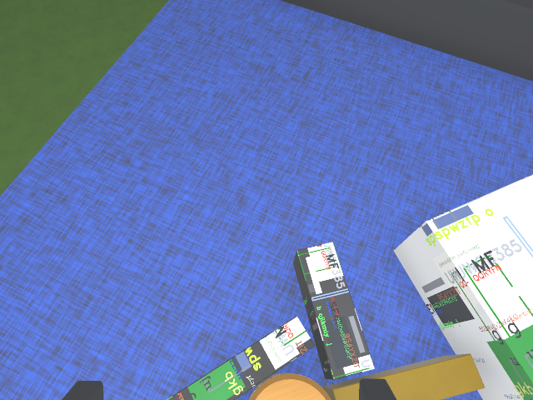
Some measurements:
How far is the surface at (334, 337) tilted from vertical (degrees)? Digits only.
90
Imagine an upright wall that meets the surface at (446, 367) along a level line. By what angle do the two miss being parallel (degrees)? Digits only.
90
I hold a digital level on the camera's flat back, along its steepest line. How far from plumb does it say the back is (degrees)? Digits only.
65
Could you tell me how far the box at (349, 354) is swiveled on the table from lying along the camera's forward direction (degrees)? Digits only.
15
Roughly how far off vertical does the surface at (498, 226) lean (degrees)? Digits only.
90
